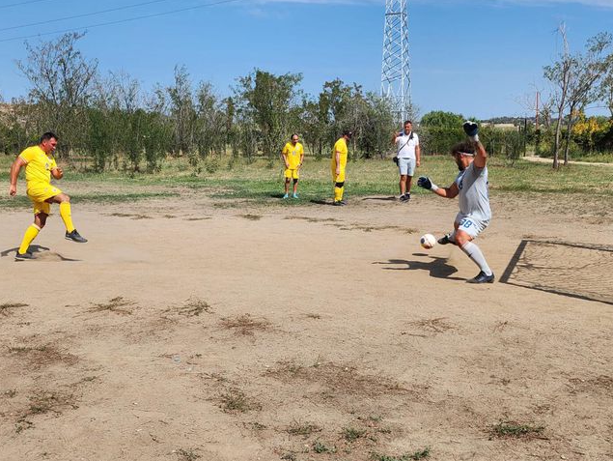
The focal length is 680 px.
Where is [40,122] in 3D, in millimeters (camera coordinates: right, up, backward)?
(-14382, 5837, -36393)

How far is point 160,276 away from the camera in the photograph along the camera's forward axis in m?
8.46

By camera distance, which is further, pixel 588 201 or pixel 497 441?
pixel 588 201

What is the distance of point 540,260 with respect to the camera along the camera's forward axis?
996cm

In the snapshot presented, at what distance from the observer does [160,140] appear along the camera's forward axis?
103ft

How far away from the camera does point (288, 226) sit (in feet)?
44.4

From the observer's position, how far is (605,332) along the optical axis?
6116mm

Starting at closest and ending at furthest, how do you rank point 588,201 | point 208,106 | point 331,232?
point 331,232
point 588,201
point 208,106

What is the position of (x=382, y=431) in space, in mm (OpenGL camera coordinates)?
(452, -1191, -4043)

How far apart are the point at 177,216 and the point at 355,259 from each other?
650 centimetres

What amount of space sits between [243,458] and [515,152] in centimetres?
3935

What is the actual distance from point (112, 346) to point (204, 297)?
6.01 ft

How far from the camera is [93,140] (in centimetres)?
3115

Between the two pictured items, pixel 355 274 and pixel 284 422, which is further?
pixel 355 274

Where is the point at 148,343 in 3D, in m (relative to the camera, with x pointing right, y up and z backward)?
(-1.34, -0.95, -5.72)

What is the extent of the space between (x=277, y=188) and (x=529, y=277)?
1468 centimetres

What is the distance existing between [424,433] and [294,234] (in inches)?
336

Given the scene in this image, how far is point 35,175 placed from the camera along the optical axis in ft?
32.2

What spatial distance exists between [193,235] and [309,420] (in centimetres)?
836

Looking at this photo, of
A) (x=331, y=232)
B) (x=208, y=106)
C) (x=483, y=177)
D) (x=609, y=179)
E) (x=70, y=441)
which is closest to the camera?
(x=70, y=441)

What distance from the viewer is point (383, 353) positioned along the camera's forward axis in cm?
551

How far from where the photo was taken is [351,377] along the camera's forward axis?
4.96 meters

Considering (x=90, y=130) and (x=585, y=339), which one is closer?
(x=585, y=339)
